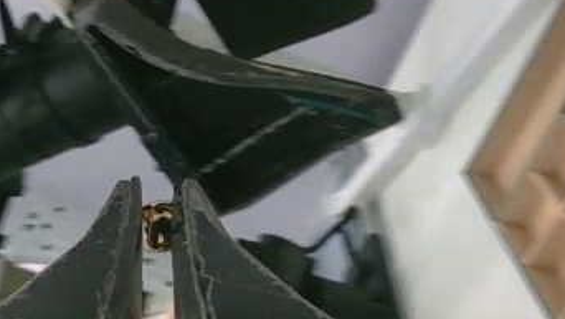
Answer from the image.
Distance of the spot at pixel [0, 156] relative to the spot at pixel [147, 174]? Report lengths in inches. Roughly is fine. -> 24 in
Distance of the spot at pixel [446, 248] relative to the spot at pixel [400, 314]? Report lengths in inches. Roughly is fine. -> 3 in
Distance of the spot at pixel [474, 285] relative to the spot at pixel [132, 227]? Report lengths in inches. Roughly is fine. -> 18 in
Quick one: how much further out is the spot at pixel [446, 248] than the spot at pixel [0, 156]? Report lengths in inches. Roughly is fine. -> 11 in
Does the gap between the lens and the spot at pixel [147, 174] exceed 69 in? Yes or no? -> No
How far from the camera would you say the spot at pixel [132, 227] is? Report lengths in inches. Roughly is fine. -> 4 in
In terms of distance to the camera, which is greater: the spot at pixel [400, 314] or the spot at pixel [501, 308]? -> The spot at pixel [400, 314]
